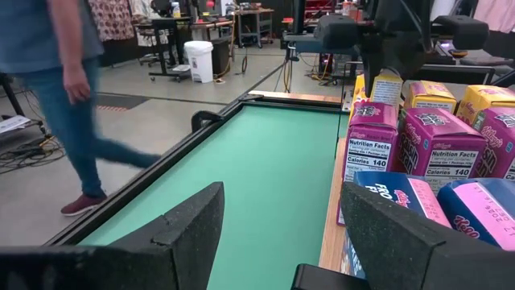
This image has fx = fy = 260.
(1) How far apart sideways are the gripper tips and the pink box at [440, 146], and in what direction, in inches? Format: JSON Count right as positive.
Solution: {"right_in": 5.3}
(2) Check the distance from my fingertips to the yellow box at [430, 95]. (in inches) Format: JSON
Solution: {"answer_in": 10.2}
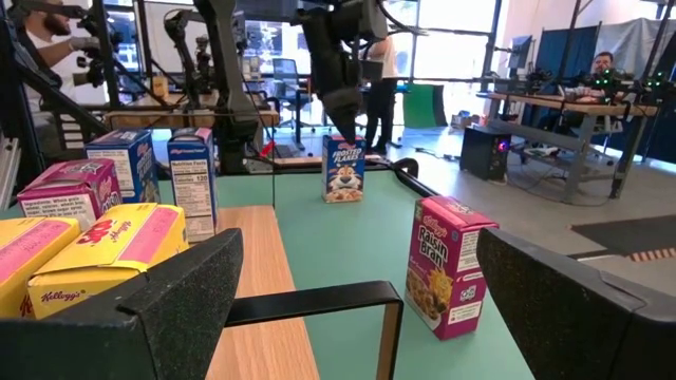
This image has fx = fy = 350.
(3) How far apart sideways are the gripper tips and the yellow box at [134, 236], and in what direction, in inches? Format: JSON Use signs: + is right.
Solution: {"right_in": -4.0}
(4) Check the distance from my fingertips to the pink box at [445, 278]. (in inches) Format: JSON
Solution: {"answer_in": 9.3}
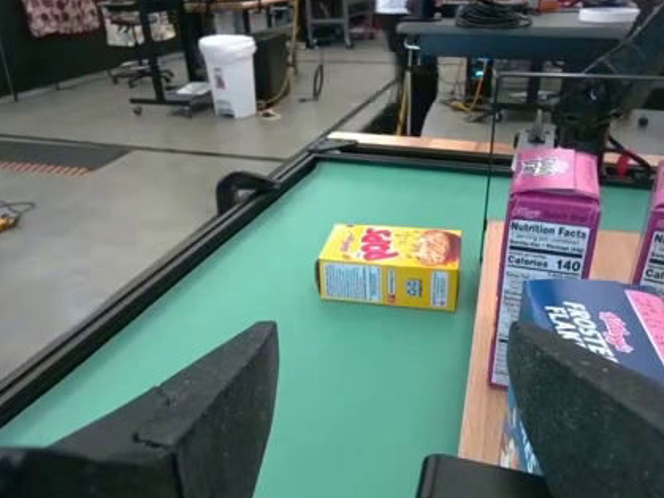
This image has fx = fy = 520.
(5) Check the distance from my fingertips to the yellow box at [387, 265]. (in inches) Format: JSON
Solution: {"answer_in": 12.6}
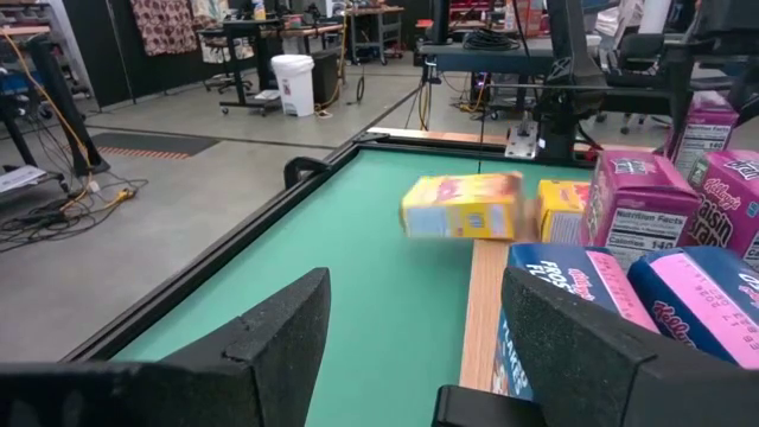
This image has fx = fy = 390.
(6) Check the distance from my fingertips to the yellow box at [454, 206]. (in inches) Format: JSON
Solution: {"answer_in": 11.6}
